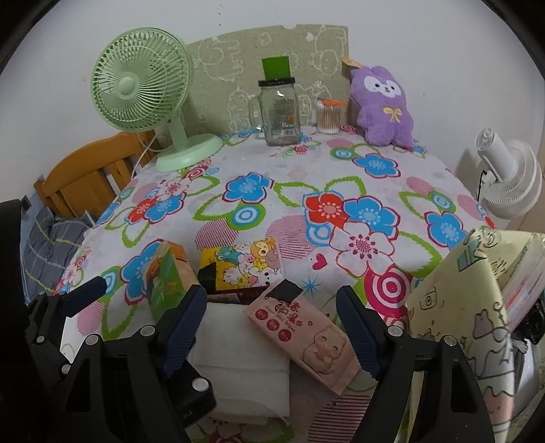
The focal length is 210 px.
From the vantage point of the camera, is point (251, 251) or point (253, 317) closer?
point (253, 317)

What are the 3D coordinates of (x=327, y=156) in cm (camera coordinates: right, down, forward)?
(9.9, -13.4, 34.0)

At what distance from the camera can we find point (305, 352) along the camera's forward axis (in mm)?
120

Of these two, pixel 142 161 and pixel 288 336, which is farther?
pixel 142 161

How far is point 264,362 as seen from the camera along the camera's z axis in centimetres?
11.7

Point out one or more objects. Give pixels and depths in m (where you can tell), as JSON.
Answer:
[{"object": "white fan", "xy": [508, 177]}, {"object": "yellow cartoon pack", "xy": [245, 264], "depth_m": 0.171}, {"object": "glass jar", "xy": [279, 116]}, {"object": "table", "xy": [273, 211], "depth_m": 0.251}, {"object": "purple plush", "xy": [383, 109], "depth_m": 0.322}, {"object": "green fan", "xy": [136, 92], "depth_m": 0.235}]

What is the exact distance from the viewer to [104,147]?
1.572 ft

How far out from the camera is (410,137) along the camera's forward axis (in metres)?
0.338

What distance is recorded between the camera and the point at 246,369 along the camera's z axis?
4.45 inches

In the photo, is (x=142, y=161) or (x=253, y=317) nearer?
(x=253, y=317)

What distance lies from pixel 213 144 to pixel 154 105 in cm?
17.1

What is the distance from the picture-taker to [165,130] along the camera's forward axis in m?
0.500

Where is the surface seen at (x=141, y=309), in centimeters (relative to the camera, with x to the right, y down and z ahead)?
(-13.1, 7.7, 17.4)

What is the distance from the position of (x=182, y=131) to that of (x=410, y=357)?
1.667 feet

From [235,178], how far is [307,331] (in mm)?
262

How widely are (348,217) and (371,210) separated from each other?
0.034 metres

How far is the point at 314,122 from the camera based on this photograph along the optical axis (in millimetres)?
469

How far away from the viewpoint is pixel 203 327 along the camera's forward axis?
0.440 feet
